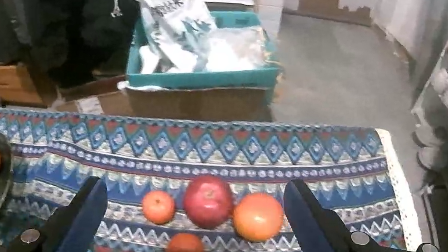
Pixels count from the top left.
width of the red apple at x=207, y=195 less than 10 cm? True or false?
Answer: True.
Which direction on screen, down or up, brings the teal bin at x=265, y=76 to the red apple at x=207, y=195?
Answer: Down.
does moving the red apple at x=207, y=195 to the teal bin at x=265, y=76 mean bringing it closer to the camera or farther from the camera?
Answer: Farther.
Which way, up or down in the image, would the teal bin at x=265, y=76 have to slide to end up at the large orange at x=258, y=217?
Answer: Down.
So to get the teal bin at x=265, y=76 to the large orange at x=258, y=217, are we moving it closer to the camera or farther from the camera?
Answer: Closer.
